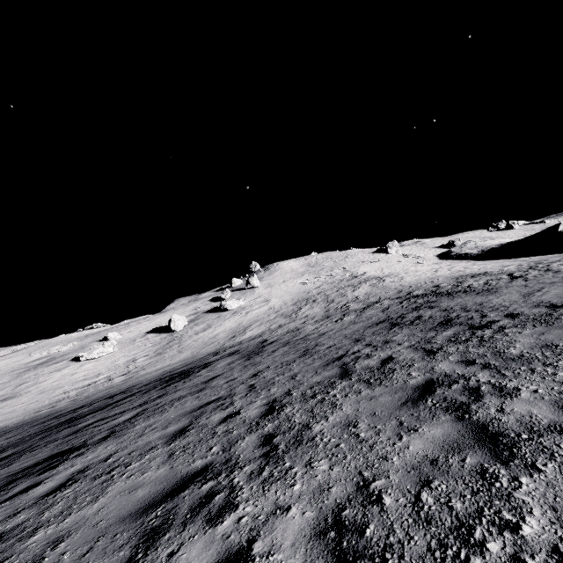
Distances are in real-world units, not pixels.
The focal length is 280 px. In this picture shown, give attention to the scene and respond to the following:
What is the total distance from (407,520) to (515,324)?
6885 mm

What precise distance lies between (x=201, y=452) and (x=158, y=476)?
723mm

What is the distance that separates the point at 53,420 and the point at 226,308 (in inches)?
1066

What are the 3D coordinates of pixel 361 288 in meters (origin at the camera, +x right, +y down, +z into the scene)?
(9.19, 0.76, 32.50)

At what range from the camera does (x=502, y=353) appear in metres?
5.51

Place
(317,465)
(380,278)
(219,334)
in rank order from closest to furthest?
(317,465) < (219,334) < (380,278)

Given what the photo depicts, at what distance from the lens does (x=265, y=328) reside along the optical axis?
88.1 ft

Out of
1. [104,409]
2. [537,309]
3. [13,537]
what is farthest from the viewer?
[104,409]

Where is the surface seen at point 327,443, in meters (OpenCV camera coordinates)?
(0.66, 2.33, 4.04)

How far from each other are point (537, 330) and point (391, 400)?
4169 mm

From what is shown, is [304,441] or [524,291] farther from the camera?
[524,291]

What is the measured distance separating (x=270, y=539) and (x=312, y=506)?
0.51 metres

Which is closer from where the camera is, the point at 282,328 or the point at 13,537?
the point at 13,537

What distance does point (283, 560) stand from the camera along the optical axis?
2.37 meters

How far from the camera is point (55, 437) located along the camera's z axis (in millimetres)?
9531

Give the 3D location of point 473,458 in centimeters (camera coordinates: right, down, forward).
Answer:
(199, 183, 291)

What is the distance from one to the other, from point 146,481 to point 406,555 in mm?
4038

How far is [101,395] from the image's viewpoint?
59.3 ft

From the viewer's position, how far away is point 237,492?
11.5 feet

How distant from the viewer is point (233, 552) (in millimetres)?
2594

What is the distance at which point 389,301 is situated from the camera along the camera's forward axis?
20.9 metres

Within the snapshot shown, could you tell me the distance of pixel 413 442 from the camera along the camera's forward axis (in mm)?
3488

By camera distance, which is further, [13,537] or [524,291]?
[524,291]
